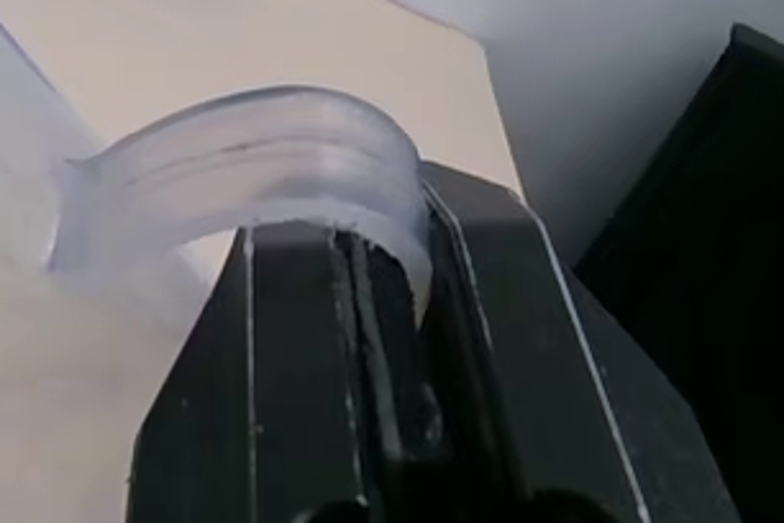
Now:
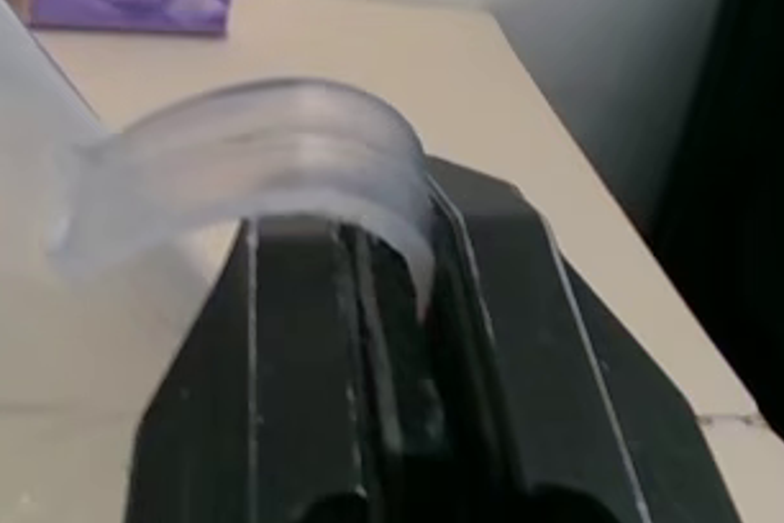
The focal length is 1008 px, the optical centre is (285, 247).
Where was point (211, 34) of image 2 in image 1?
out of view
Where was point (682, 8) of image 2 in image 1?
[652, 103]
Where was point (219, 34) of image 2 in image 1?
out of view
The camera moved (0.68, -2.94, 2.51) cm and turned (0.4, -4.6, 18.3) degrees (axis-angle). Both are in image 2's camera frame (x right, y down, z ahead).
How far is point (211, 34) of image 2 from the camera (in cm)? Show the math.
Match in image 1: out of view, so can't triangulate
Depth by eye ≈ 66.0 cm
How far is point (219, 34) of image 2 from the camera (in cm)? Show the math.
Match in image 1: out of view, so can't triangulate
Depth by eye ≈ 66.2 cm
